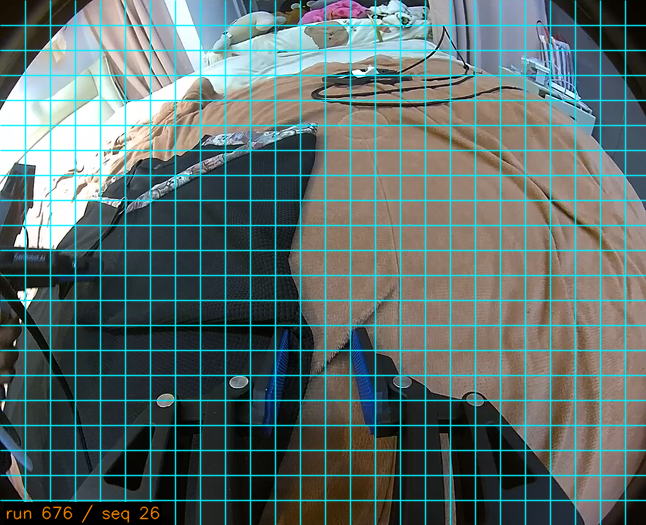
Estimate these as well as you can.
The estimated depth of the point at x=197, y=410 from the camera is 0.064 m.
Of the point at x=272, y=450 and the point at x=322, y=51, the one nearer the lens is the point at x=272, y=450.
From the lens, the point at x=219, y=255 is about 0.155 m away.
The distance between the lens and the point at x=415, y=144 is 0.189 m.
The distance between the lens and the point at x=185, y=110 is 0.440 m.
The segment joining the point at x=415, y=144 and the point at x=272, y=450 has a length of 0.238 m.
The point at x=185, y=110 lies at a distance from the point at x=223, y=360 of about 0.593 m.
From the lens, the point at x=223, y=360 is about 0.118 m away.
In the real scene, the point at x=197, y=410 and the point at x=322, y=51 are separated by 1.310 m, point to point.
